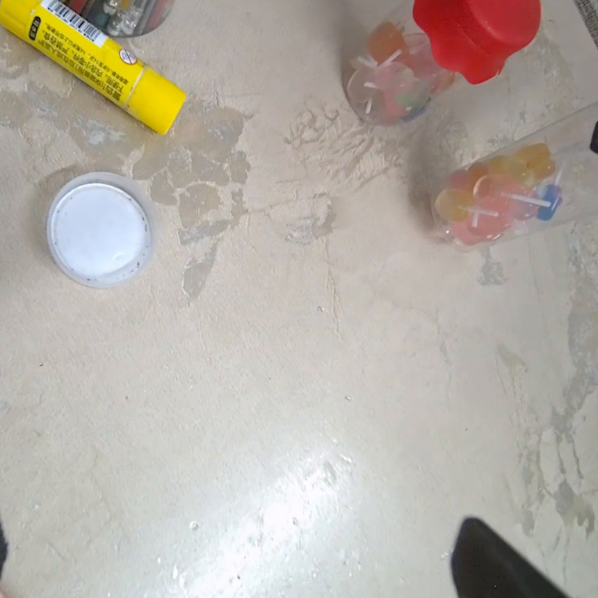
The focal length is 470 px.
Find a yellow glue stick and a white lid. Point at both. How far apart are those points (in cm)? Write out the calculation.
Yellow glue stick: at (90, 51), depth ≈ 23.1 cm
White lid: at (100, 230), depth ≈ 24.0 cm
Difference in the image plane ≈ 8.2 cm
Depth difference = 24.0 - 23.1 = 0.9 cm
Distance = sqrt(difference in the image plane^2 + depth difference^2) = sqrt(8.2^2 + 0.9^2) = 8.2 cm
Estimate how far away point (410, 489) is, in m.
0.293
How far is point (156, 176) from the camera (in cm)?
26.0
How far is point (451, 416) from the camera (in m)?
0.318
